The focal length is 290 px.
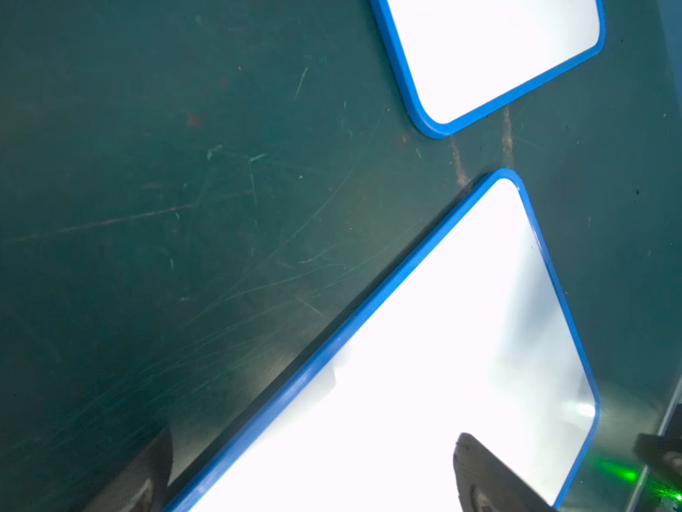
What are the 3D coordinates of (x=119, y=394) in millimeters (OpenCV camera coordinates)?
(-71, 41, 83)

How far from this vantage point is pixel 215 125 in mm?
100

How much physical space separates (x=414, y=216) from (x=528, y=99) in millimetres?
117

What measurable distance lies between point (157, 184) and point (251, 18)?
68mm

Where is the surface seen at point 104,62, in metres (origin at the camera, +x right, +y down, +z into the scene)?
(-0.073, -0.056, 0.084)

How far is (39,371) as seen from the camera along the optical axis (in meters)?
0.073

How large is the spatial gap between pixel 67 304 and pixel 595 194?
0.320 m

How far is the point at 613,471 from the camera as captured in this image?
0.260 metres

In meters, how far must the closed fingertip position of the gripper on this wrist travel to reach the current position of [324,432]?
0.031

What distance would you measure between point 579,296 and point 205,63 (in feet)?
0.895

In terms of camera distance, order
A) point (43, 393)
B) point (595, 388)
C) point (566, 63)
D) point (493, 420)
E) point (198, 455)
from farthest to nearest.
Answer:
point (595, 388)
point (566, 63)
point (493, 420)
point (198, 455)
point (43, 393)

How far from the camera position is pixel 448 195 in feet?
0.523

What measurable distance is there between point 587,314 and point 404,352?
179mm

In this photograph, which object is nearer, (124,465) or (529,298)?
(124,465)

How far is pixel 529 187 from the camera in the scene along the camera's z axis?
0.644 feet

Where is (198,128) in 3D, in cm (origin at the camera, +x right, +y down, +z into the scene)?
(-5.0, -4.1, 9.7)

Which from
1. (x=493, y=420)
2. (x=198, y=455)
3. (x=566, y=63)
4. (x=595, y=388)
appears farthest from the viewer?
(x=595, y=388)

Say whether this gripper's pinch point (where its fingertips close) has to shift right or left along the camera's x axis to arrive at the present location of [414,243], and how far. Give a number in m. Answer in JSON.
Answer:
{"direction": "right", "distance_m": 0.046}

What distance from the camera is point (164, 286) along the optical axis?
9.0 centimetres

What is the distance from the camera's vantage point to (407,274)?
0.143 meters

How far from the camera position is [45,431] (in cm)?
7.3

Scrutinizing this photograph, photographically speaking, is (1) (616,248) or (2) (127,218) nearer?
(2) (127,218)

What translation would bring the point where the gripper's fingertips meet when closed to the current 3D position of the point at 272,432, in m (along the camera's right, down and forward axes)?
(-0.017, 0.010, 0.016)

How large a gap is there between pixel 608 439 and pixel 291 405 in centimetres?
29.3

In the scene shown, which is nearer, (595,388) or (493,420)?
(493,420)

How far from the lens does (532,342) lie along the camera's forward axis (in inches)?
7.75

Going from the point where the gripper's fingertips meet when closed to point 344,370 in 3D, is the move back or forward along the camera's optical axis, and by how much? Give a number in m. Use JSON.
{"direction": "forward", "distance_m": 0.033}
